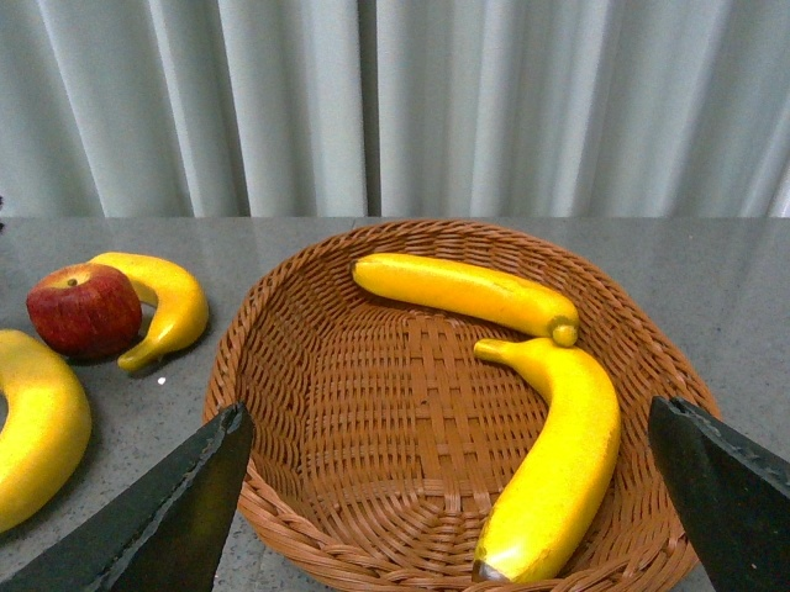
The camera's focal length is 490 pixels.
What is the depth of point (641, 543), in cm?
19.8
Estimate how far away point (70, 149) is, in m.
0.630
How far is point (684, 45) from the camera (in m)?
0.554
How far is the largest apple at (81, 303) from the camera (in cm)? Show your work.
True size ≈ 7.2 cm
Opposite edges: (65, 267), (106, 356)
Size in the image = sqrt((106 - 65)^2 + (356 - 267)^2) = 98 px
Distance from the camera = focal length * true size / size in the image = 490 * 7.2 / 98 = 36.0 cm
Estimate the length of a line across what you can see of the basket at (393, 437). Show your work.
True size ≈ 24.7 cm
Opposite edges: (205, 405), (716, 405)
Size in the image = 716 - 205 = 511 px
